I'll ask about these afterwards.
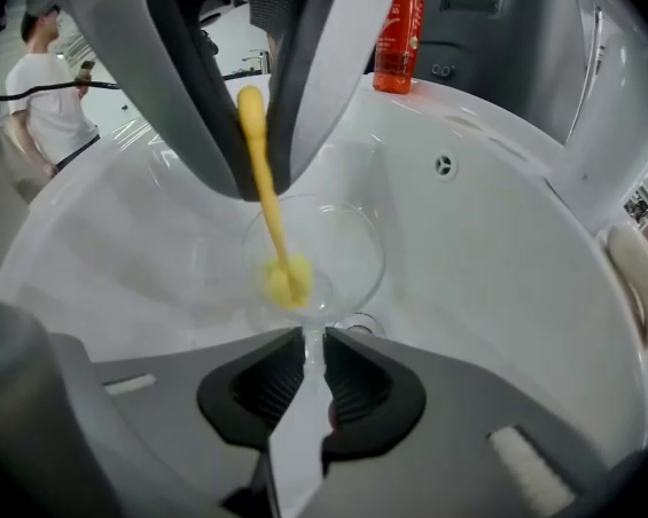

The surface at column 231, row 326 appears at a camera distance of 0.157 metres.
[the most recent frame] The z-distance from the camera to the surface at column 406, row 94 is 0.179 metres.
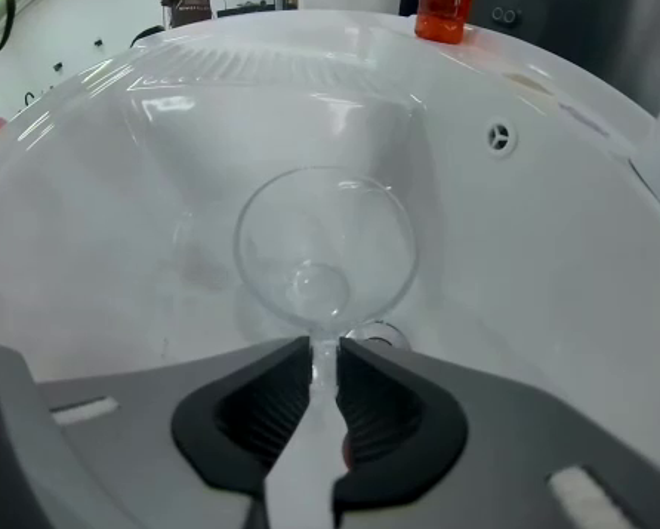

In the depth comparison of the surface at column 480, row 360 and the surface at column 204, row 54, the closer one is the surface at column 480, row 360.
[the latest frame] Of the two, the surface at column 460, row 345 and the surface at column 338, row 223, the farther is the surface at column 338, row 223.
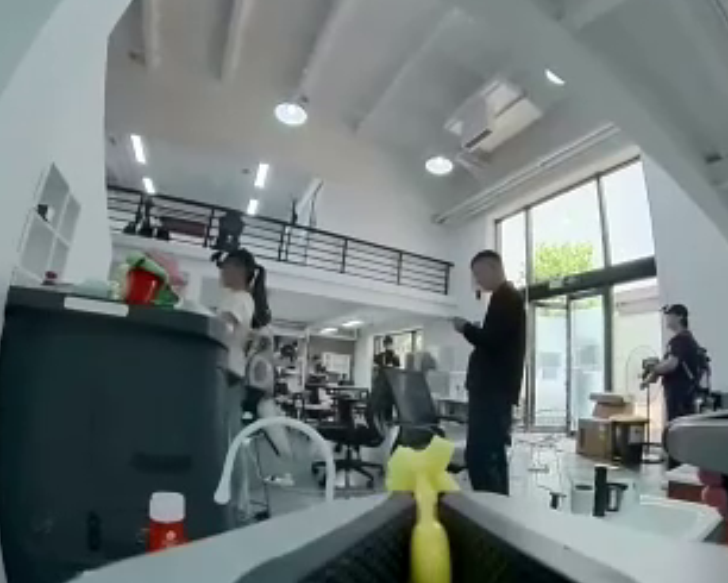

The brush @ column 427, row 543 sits 0.085 metres from the camera.
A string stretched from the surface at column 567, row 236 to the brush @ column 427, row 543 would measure 6.364 metres.
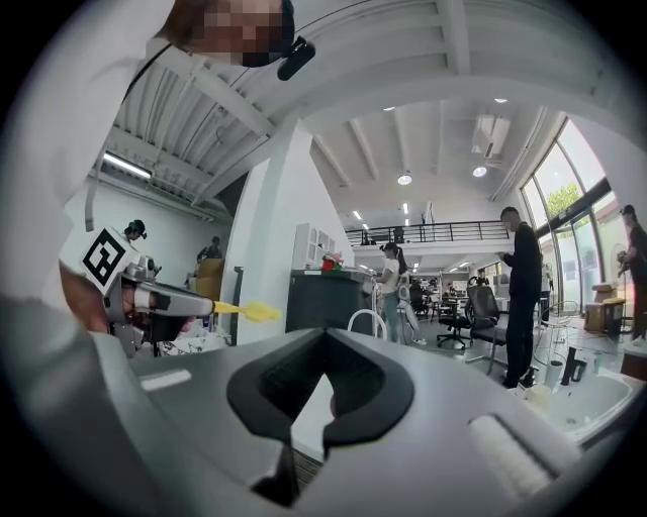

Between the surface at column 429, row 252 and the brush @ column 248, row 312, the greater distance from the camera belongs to the surface at column 429, row 252.
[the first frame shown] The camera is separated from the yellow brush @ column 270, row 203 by 0.063 metres.
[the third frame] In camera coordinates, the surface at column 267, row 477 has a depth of 2.749 metres.
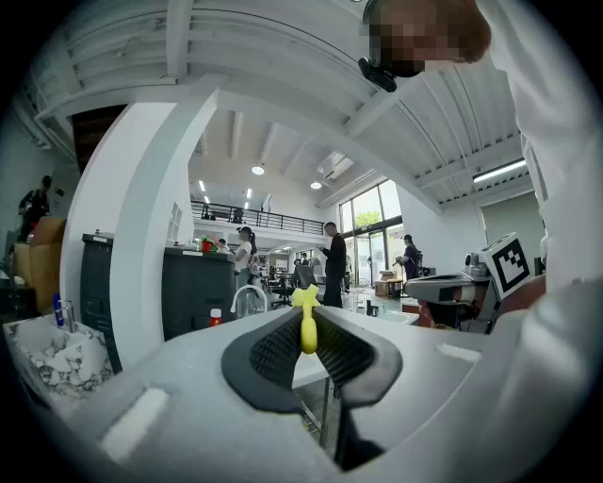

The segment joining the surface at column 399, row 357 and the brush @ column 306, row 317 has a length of 0.068 metres.
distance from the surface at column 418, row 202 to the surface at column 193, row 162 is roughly 8.139 metres
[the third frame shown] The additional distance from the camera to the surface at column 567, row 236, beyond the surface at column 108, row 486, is 4.789 metres.
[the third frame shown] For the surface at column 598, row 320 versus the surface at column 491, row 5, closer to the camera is the surface at column 491, row 5.
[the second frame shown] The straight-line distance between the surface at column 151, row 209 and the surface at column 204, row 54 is 0.246 metres.
